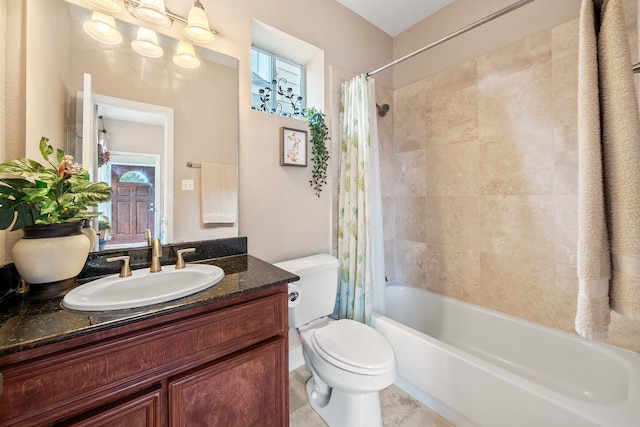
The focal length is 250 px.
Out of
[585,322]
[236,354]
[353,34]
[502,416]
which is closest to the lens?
[585,322]

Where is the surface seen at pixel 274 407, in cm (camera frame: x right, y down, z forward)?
(-18, 76, 100)

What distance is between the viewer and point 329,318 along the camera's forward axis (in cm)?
173

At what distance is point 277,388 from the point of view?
1.00m

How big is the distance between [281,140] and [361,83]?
28.1 inches

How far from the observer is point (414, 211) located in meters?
2.20

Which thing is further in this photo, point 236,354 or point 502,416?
point 502,416

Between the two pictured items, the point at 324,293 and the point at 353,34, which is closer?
the point at 324,293

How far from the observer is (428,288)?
214 centimetres

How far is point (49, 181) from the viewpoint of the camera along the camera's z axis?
86 cm

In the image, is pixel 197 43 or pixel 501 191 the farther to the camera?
pixel 501 191

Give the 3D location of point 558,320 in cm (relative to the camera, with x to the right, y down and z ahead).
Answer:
(143, 64, 152)

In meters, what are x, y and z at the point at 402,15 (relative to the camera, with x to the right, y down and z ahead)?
(0.67, -1.62, 2.08)

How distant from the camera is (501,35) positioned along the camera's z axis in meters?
1.71

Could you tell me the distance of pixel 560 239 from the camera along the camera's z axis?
59.0 inches

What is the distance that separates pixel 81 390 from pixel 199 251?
0.74 metres

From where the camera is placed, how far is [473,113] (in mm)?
1834

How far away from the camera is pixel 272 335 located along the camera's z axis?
39.0 inches

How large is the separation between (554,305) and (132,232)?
237cm

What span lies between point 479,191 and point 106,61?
2.27 meters

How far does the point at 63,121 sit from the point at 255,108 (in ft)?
3.06

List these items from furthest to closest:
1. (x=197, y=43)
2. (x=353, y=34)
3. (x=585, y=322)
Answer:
(x=353, y=34), (x=197, y=43), (x=585, y=322)

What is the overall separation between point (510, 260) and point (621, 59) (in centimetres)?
136
